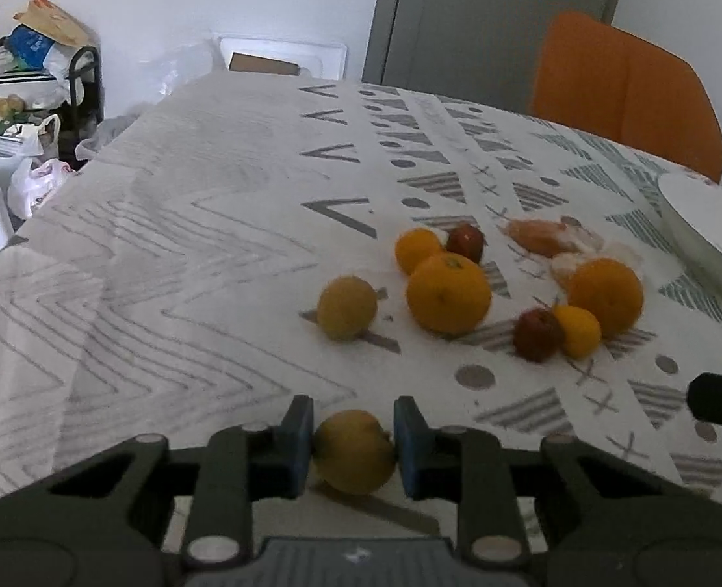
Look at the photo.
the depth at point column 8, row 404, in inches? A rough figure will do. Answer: 6 in.
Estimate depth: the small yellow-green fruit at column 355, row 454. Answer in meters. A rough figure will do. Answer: 0.13 m.
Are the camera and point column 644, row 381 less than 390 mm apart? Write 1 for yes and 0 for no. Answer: 1
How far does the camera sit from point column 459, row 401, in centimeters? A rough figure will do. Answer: 20 cm.
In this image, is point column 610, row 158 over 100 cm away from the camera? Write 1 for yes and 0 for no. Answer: 0
